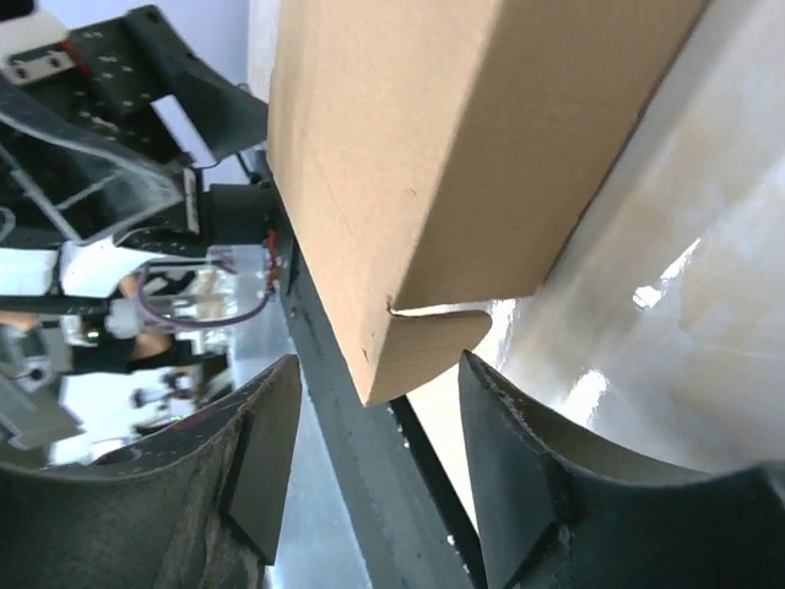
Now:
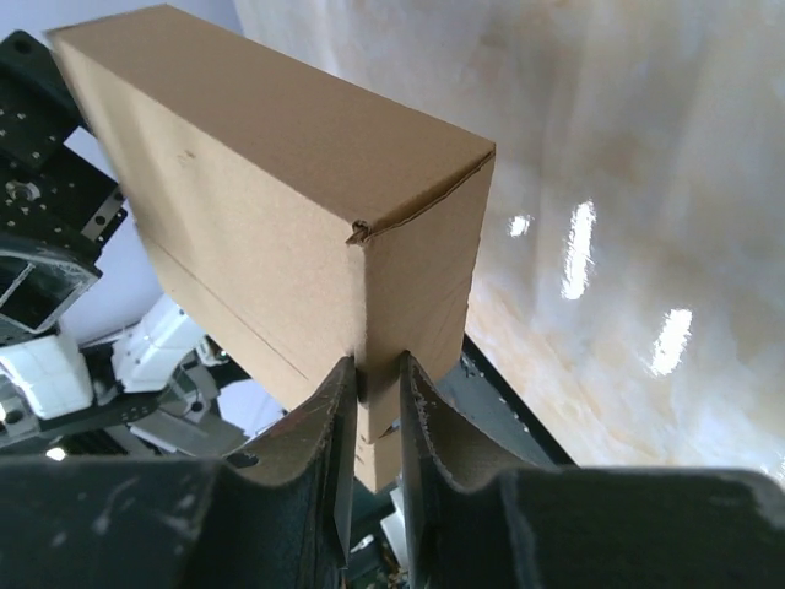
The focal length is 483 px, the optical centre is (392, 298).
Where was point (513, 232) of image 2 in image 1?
hidden
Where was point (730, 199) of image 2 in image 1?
[720, 131]
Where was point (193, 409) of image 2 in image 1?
[31, 375]
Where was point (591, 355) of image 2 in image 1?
[511, 340]
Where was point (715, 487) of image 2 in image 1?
on the gripper
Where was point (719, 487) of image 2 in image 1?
on the gripper
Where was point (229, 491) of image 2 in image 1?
on the gripper
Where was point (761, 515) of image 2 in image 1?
on the gripper
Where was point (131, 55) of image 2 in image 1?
out of view
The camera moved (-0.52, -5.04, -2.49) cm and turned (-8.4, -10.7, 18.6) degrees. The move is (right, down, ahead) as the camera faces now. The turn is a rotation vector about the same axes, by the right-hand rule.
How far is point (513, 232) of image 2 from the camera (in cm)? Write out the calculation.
In image 1: hidden, so can't triangulate
Depth by eye ≈ 20.0 cm
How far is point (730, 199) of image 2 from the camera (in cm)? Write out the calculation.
In image 1: (720, 131)
Lens distortion: small
With the camera's turn undone = (720, 131) rotated by (8.4, 10.7, -18.6) degrees = (804, -129)
Shift in y = -129 - 199 = -328 px
Pixels from centre = -129 - 298 = -427 px
Depth = (focal length * move down - pixels from centre * move ahead) / shift = (483 * (-5.04) - (-427) * (-2.49)) / (-328) = (-2434.32 - 1063.23) / (-328) = -3497.55 / (-328) = 10.7 cm
